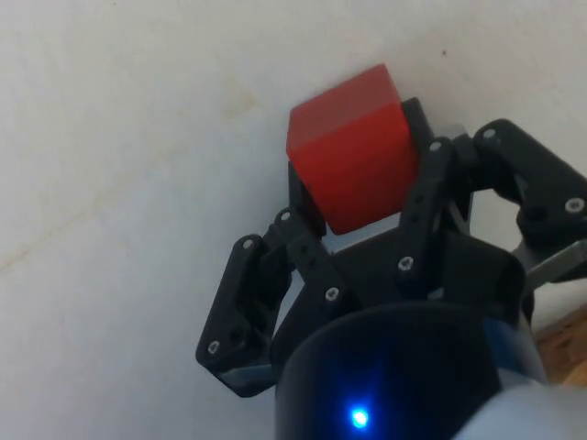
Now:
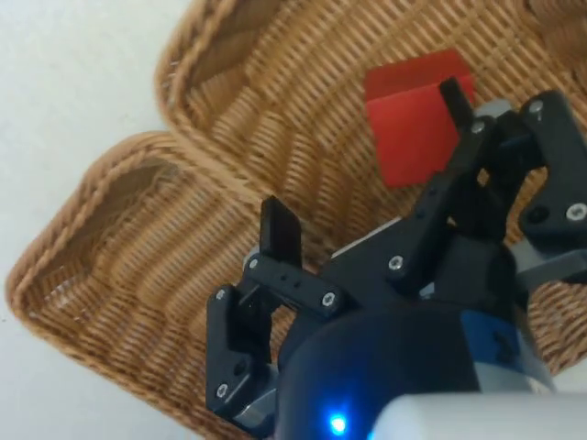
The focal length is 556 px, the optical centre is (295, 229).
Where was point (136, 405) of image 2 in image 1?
out of view
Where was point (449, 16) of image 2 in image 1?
out of view
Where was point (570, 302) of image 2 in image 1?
out of view
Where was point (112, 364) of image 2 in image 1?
out of view
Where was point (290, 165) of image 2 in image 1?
out of view
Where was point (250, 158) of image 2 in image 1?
out of view
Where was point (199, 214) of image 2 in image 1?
out of view
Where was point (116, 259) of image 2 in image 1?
out of view
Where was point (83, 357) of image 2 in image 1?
out of view
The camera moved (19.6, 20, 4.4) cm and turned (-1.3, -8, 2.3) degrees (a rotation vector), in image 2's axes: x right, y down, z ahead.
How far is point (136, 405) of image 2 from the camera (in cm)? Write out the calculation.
In image 1: out of view, so can't triangulate
Depth ≈ 52.3 cm
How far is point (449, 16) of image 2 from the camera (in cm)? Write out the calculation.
In image 1: out of view, so can't triangulate
Depth ≈ 29.2 cm
